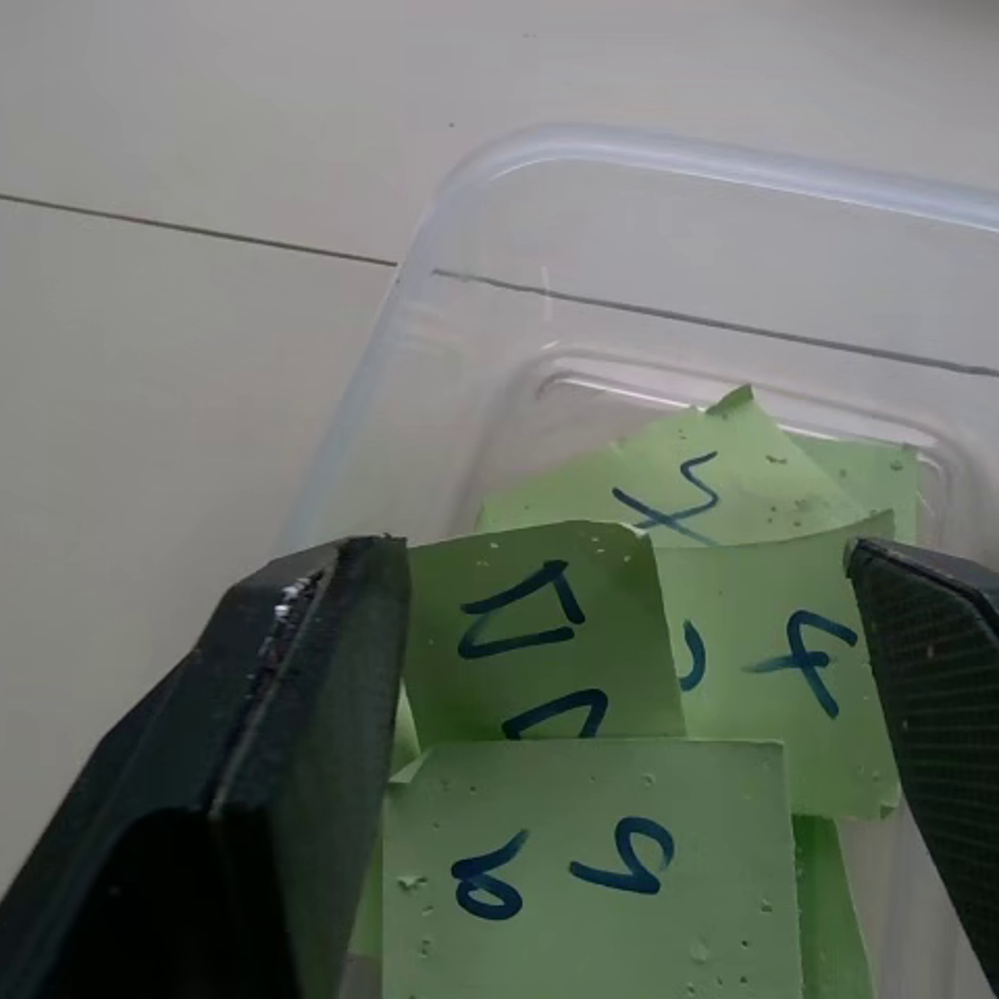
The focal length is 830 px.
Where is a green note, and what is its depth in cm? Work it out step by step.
Pixel: (625, 864)
Edge pixels: (386, 868), (793, 868)
Size in the image = 793 - 386 = 407 px
Physical size ~ 5.9 cm
Distance from the camera = focal length * physical size / size in the image = 830 * 5.9 / 407 = 12.0 cm
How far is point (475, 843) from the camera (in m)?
0.12
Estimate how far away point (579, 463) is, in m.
0.17
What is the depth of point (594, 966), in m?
0.11
